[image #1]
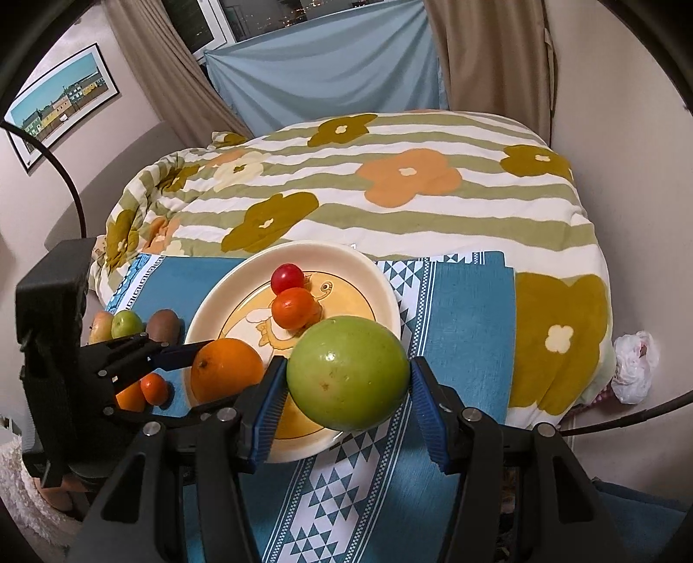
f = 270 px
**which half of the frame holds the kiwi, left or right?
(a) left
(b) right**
(a)

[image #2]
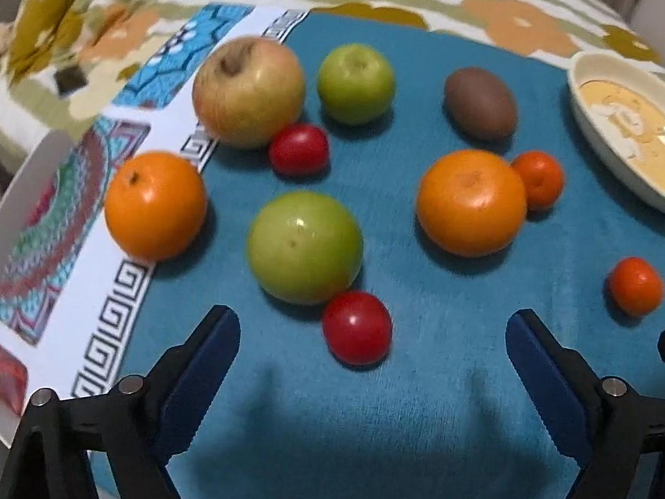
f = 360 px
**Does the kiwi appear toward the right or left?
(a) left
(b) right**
(b)

